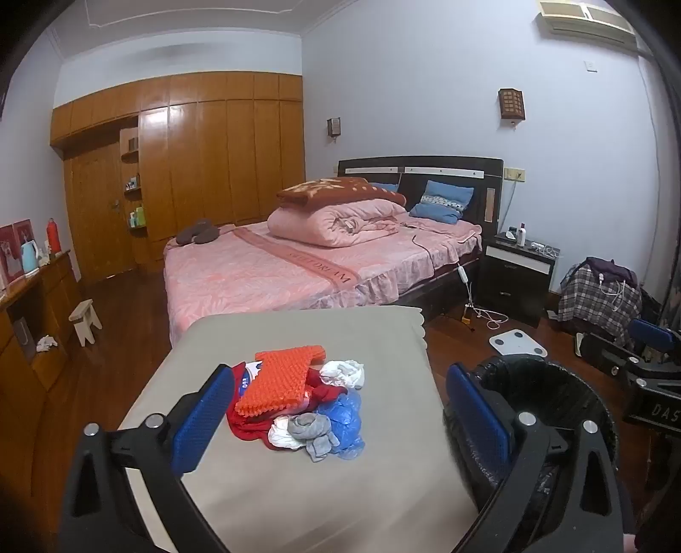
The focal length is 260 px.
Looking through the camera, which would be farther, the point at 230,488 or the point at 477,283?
the point at 477,283

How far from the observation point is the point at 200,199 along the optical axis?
2.777 m

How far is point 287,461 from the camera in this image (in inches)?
11.55

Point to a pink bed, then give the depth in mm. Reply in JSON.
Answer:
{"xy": [277, 264], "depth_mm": 1178}

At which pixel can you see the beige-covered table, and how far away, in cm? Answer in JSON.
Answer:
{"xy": [298, 489], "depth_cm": 25.4}

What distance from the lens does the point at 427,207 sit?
1.833 m

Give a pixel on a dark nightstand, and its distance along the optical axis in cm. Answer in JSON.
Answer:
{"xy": [515, 272], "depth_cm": 134.7}

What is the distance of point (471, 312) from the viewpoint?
1.526 m

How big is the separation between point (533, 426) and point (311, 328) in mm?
552

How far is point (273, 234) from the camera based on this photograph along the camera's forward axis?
1674 millimetres

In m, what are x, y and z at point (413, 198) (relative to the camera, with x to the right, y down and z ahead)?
(0.651, -0.813, 2.158)

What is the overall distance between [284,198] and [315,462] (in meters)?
1.448

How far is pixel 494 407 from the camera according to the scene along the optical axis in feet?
0.240

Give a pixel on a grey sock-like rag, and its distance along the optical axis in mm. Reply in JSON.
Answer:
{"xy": [311, 428], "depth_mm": 285}

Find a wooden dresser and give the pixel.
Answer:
(38, 306)

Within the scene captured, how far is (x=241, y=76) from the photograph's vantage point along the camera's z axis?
238.9 cm

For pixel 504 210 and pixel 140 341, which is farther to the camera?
pixel 504 210

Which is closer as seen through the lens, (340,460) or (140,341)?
(340,460)

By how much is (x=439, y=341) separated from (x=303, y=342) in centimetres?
100.5

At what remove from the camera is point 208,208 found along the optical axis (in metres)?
2.887

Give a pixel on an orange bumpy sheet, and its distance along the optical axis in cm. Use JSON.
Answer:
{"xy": [277, 381], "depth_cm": 34.1}

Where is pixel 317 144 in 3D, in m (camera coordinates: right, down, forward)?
(-0.315, -1.971, 3.136)

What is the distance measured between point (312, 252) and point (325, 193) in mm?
313
